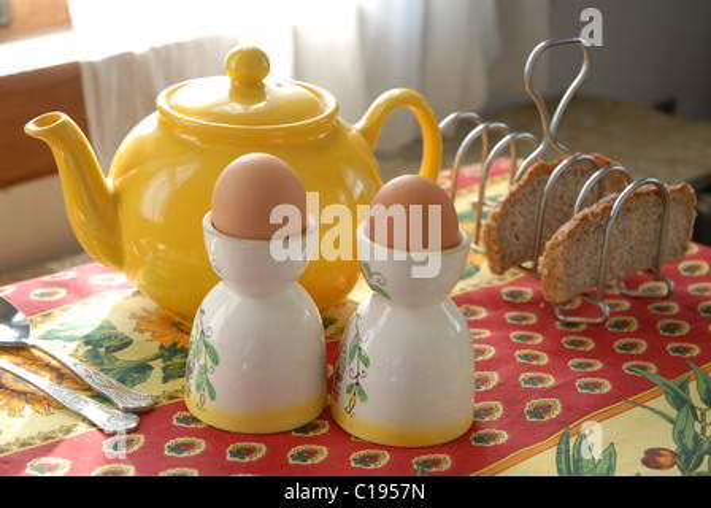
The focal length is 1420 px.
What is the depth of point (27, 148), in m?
1.08
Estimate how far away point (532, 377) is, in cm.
75.8
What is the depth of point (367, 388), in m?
0.68
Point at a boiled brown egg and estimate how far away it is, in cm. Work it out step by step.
Pixel: (257, 199)
Opposite edges: (213, 197), (305, 199)
Size in pixels = sqrt((305 - 213)^2 + (199 - 197)^2) = 92 px
Physical size ≈ 4.3 cm
Distance = focal length * physical size / size in pixels = 1420 * 4.3 / 92 = 66.4 cm
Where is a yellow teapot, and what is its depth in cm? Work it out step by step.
Pixel: (194, 162)
Opposite edges: (67, 210), (435, 121)
Size in pixels = sqrt((435 - 67)^2 + (210 - 121)^2) = 379 px
Physical size ≈ 20.3 cm
Distance = focal length * physical size / size in pixels = 1420 * 20.3 / 379 = 76.1 cm
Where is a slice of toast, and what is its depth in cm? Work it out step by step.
Pixel: (624, 242)
Opposite edges: (541, 277), (695, 202)
Size in pixels = sqrt((695 - 541)^2 + (277 - 202)^2) = 171 px
Physical size ≈ 10.0 cm
Distance = focal length * physical size / size in pixels = 1420 * 10.0 / 171 = 83.0 cm
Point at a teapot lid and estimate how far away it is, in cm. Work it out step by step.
Pixel: (245, 96)
Opposite edges: (162, 94), (332, 99)
Size in pixels = sqrt((332 - 162)^2 + (99 - 94)^2) = 170 px
Physical size ≈ 9.1 cm
Distance = focal length * physical size / size in pixels = 1420 * 9.1 / 170 = 76.0 cm
